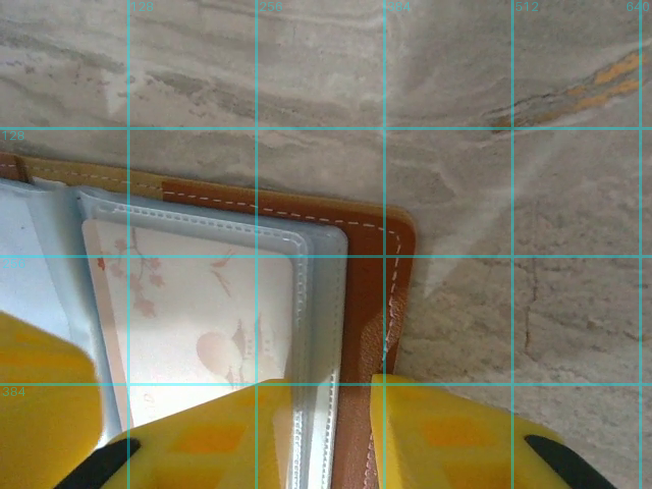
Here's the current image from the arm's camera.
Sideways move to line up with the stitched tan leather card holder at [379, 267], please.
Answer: 1.0 cm right
